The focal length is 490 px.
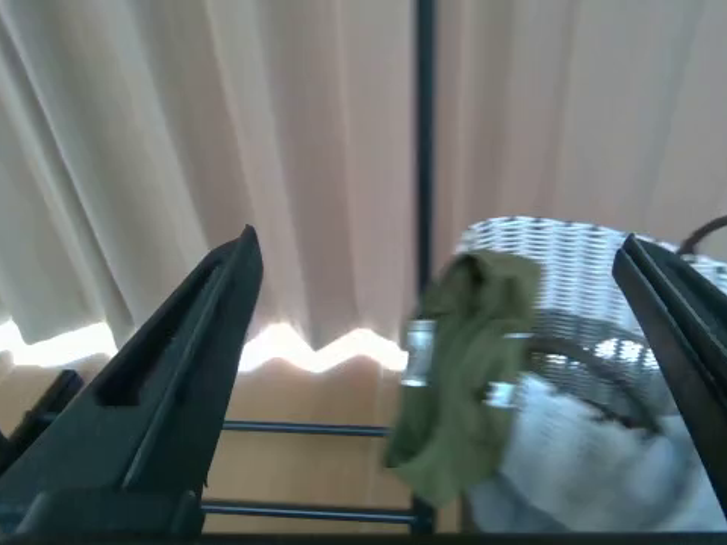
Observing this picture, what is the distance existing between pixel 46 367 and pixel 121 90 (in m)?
0.587

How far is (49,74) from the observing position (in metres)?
0.774

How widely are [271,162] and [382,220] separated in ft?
0.733

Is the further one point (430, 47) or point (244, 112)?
point (244, 112)

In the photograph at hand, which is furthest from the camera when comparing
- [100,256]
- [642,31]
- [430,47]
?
[100,256]

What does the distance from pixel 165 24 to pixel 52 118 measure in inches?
9.66

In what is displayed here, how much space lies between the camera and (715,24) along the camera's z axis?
0.700 metres

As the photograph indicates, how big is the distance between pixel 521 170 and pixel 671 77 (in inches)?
11.11

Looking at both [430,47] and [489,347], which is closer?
[489,347]

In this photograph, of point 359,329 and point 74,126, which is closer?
point 74,126

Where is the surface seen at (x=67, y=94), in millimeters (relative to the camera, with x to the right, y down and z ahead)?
(-453, -274, 789)

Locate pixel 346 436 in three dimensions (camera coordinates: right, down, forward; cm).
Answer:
(-2.9, 28.9, 87.1)

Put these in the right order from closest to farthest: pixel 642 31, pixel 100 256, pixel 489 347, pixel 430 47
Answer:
1. pixel 489 347
2. pixel 430 47
3. pixel 642 31
4. pixel 100 256

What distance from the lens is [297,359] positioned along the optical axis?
1.024m

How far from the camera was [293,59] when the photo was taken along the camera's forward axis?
76.8 cm

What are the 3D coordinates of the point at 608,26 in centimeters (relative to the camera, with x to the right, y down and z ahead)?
(38.7, -39.0, 74.3)

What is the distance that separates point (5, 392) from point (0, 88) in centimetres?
56.2

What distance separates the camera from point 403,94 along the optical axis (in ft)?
2.621

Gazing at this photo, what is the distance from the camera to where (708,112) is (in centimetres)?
75.4

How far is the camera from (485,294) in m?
0.404

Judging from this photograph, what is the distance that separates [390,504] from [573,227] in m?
0.504

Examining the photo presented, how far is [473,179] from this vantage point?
2.914 ft

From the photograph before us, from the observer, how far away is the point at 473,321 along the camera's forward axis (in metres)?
0.409
